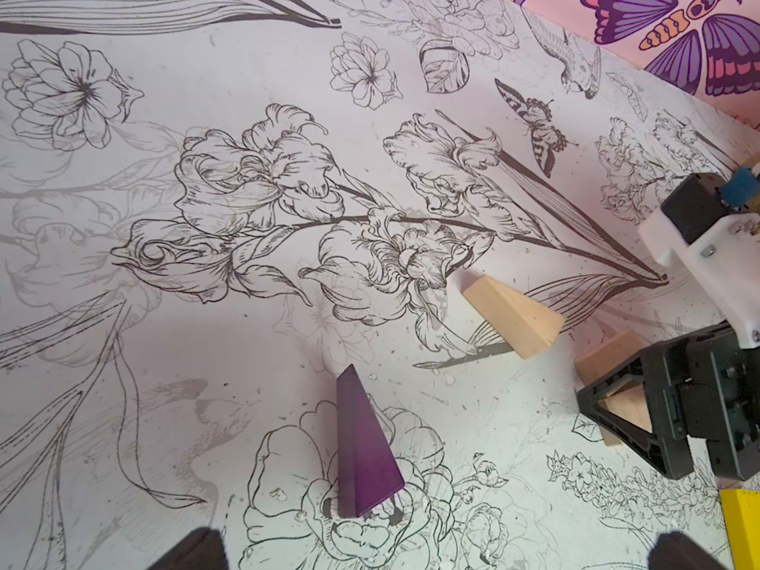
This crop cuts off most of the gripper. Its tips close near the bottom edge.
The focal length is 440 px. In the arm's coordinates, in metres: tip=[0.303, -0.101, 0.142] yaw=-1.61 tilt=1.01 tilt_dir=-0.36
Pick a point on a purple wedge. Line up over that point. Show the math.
Purple wedge: pixel (368, 458)
Where the gripper would land: (309, 550)
Error right in the image ≈ 0.016 m
Error up in the image ≈ 0.035 m
Image right, in the arm's axes = (cos(yaw), sin(yaw)) = (cos(-1.61), sin(-1.61)) = (-0.039, -0.999)
Image up, in the arm's axes = (-sin(yaw), cos(yaw)) = (0.999, -0.039)
Move = error right * image right + error up * image up = 0.016 * (-0.039, -0.999) + 0.035 * (0.999, -0.039) = (0.034, -0.017) m
Target = tip + move = (0.303, -0.101) + (0.034, -0.017) = (0.337, -0.118) m
Distance to move = sqrt(0.034^2 + (-0.017)^2) = 0.038 m
Lined up before moving (within 0.02 m)? 0.038 >= 0.02, so no
